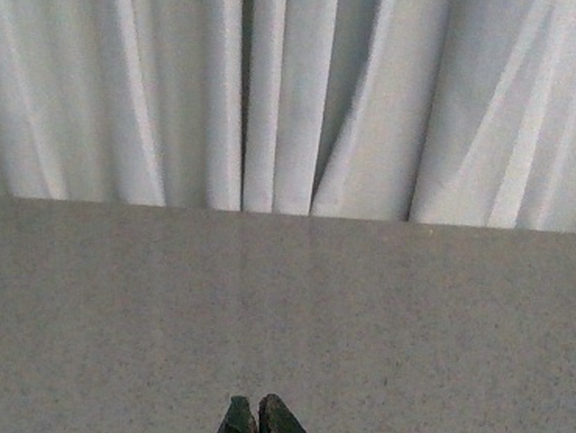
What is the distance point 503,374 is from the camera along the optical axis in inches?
18.20

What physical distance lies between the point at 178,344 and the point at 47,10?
0.37 m

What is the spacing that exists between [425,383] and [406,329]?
0.208 feet

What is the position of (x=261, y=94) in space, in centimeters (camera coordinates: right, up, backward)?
(-2.6, 11.5, -60.4)

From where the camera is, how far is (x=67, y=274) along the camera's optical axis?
56.4cm

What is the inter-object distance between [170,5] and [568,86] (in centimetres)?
36.7

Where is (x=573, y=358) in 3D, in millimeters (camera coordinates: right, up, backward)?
(211, -106, -482)

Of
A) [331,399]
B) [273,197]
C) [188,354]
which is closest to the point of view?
[331,399]

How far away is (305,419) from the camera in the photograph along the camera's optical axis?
0.41 m

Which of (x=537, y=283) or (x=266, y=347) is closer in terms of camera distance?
(x=266, y=347)

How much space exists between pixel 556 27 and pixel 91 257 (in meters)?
0.45

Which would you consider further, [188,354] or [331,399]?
[188,354]

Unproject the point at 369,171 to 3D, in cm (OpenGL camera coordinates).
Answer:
(8.1, 4.5, -65.8)

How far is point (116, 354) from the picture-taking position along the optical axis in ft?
1.53

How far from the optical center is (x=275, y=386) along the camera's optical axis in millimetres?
439

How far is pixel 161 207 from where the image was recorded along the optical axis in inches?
27.34

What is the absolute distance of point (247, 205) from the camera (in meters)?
0.68

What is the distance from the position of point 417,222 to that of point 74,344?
0.37m

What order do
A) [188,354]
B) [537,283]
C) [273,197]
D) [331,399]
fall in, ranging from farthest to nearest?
[273,197] > [537,283] > [188,354] > [331,399]

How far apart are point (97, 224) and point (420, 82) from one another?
354 mm

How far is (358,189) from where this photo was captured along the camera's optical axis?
0.67 metres

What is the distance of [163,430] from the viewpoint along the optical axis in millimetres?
397
